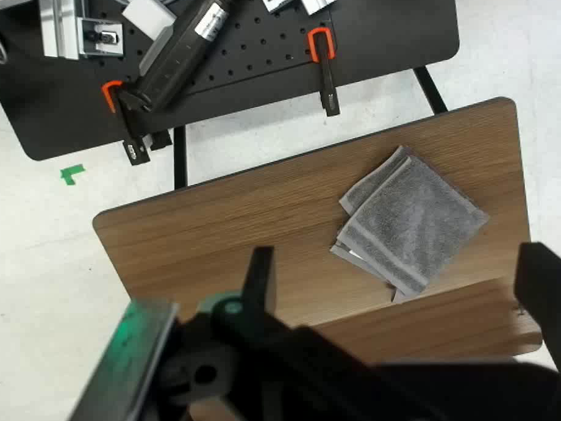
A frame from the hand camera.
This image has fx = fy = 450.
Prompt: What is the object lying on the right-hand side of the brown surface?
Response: A folded grey cloth

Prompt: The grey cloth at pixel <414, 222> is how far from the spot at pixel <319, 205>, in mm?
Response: approx. 144 millimeters

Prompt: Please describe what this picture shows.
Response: The picture is a downward view past a dark gripper, showing folded grey fabric on a brown wood-grain surface, with a black perforated surface holding various tools and parts beyond it and a pale floor below.

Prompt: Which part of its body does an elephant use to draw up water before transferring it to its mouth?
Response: An elephant uses its trunk to draw up water.

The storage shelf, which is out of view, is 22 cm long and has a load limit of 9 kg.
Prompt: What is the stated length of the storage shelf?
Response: 22 cm

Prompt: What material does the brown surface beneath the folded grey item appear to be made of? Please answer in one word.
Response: Wood

